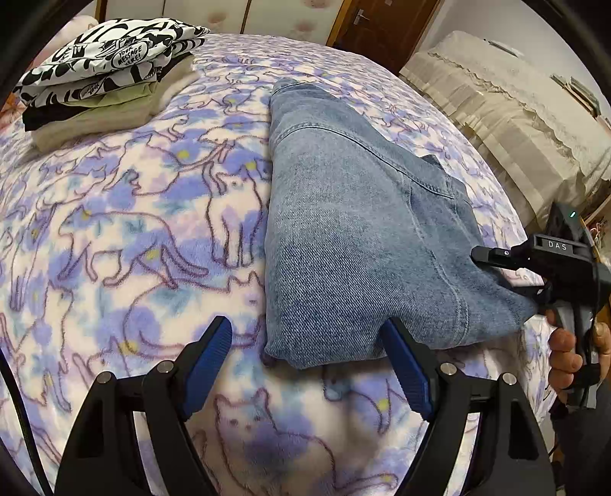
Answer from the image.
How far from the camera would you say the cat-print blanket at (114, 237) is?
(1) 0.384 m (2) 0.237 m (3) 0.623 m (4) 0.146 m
(4)
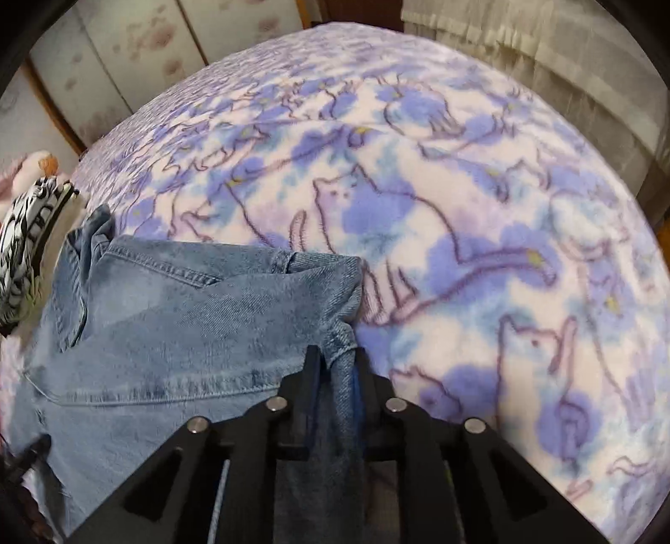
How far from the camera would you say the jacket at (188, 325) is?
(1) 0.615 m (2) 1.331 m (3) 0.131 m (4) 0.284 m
(3)
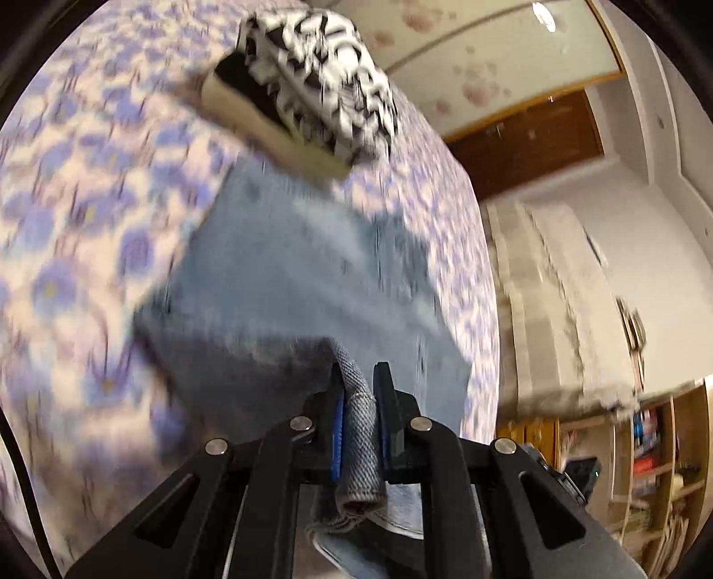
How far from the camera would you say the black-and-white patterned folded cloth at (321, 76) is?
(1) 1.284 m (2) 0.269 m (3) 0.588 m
(2)
